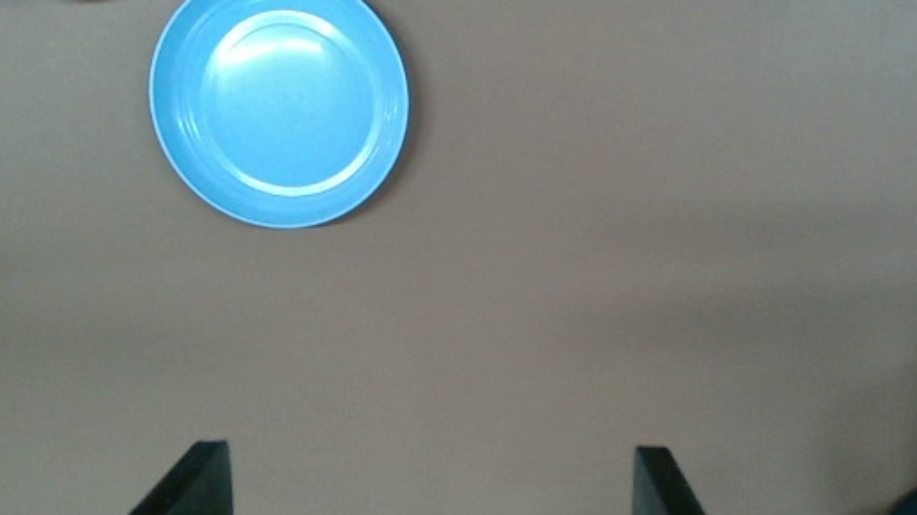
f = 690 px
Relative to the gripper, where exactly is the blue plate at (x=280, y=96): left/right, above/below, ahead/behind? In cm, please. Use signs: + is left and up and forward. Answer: (14.6, 10.7, 39.2)
